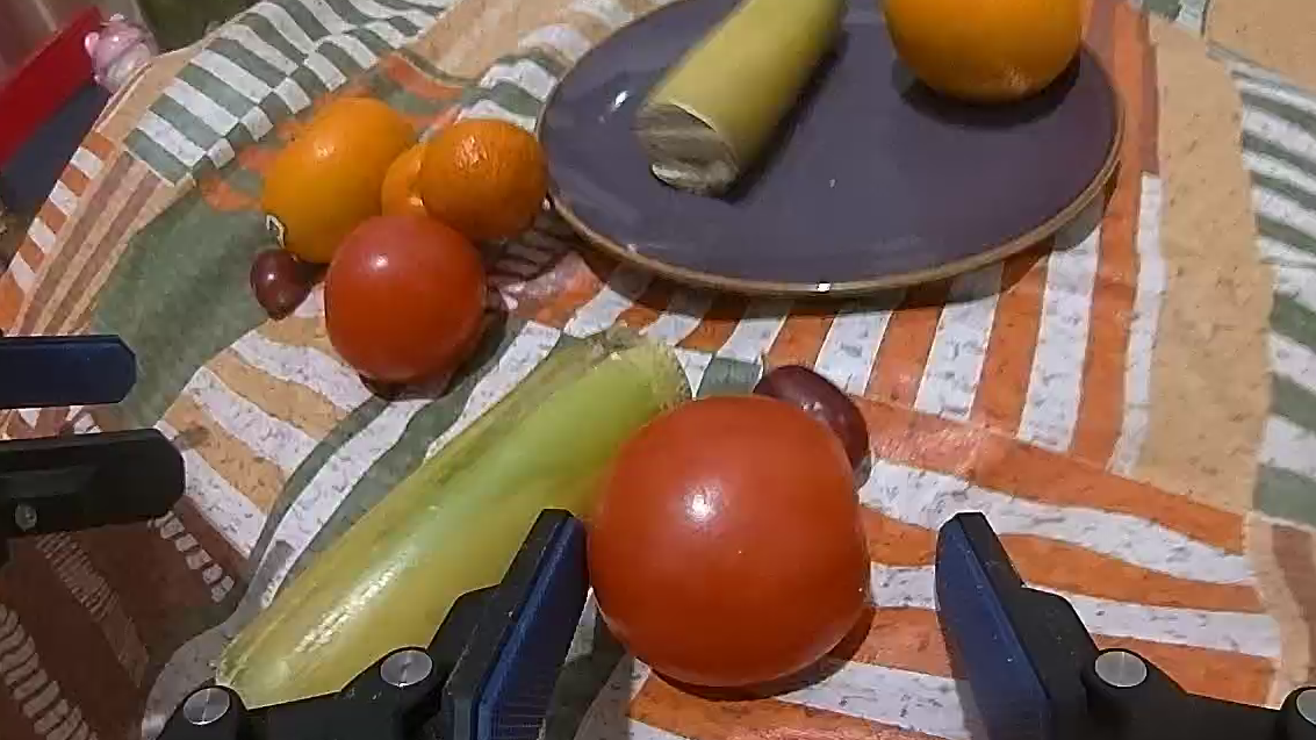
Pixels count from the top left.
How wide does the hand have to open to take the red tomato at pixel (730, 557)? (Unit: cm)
4 centimeters.

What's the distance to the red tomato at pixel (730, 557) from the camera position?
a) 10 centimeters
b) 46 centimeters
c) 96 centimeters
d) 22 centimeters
a

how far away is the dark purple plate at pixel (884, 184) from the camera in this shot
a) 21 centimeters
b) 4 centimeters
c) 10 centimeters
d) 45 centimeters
a

